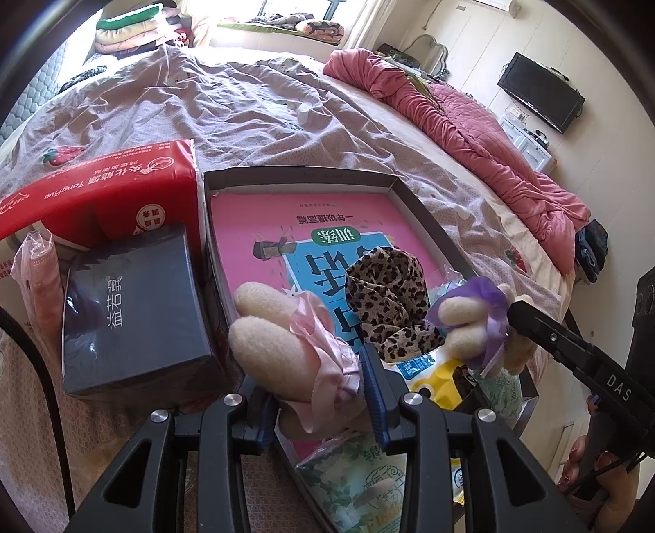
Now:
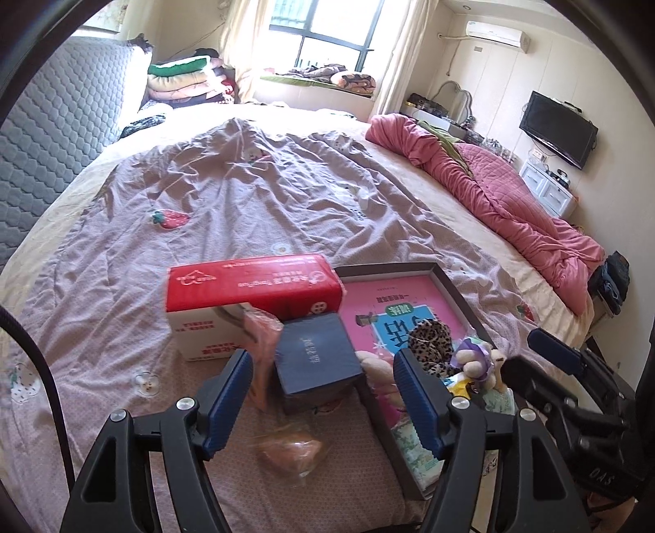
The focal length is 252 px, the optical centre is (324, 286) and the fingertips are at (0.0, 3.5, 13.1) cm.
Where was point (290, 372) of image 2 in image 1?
[79, 349]
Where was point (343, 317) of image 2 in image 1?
[216, 240]
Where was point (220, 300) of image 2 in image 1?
[16, 224]
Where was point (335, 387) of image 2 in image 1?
[164, 380]
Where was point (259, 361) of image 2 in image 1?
[32, 324]
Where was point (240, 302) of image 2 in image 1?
[33, 223]
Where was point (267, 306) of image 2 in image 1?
[63, 222]
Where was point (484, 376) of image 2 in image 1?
[488, 354]
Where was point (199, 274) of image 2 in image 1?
[20, 196]
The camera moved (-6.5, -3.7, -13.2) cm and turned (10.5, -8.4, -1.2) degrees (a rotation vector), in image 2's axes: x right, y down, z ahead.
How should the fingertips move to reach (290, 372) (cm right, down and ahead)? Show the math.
In image 1: (79, 349)
Lens distortion: too large to triangulate
Depth ≈ 20.3 cm
Right of the camera ≈ -2.9 cm
Down from the camera ≈ 7.2 cm
From the fingertips = (right, down, depth) − fingertips = (-2.9, 7.2, 20.3) − (0.0, 3.5, 13.1) = (-2.9, 3.7, 7.2) cm
If I closed now, would that point be between the fingertips? no
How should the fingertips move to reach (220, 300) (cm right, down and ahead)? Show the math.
In image 1: (16, 224)
Lens distortion: too large to triangulate
Depth ≈ 20.9 cm
Right of the camera ≈ -9.2 cm
Down from the camera ≈ 1.2 cm
From the fingertips = (right, down, depth) − fingertips = (-9.2, 1.2, 20.9) − (0.0, 3.5, 13.1) = (-9.2, -2.3, 7.8) cm
If I closed now, would that point be between the fingertips? no
